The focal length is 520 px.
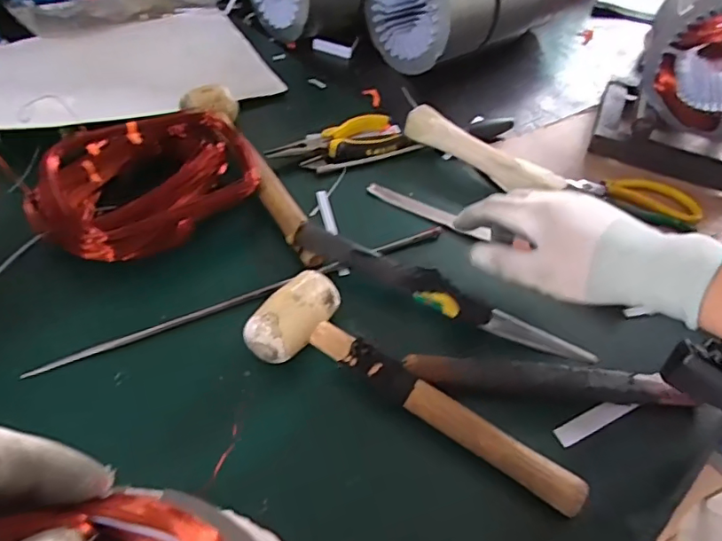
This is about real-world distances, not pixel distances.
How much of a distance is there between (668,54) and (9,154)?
2.377 feet

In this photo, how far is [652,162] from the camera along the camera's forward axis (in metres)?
0.62

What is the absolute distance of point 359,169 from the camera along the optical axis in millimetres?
567

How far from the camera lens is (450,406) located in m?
0.37

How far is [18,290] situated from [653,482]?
20.50 inches

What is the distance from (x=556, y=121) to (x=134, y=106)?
0.53 m

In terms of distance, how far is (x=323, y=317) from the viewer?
40.0cm

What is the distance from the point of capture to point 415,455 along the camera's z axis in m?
0.38

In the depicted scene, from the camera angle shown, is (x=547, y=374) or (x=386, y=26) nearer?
(x=547, y=374)

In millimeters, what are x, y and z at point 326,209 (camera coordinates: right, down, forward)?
(-34, -60, 522)

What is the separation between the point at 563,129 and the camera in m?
0.67

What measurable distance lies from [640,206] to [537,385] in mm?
285

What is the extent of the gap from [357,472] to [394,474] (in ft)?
0.09

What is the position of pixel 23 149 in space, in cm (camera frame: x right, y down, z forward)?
(-36.7, -13.2, 57.0)

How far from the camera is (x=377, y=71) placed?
2.416 feet

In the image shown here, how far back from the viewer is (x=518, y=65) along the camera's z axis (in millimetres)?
841

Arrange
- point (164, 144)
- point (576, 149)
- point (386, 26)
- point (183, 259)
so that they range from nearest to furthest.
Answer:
point (183, 259)
point (164, 144)
point (576, 149)
point (386, 26)

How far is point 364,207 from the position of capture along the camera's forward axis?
0.53 metres

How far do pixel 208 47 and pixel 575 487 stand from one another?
66.0 centimetres

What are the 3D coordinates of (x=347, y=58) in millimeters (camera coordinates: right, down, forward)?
(-20, -304, 754)

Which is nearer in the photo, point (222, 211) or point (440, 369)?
point (440, 369)

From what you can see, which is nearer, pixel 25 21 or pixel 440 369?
pixel 440 369

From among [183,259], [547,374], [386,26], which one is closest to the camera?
[547,374]
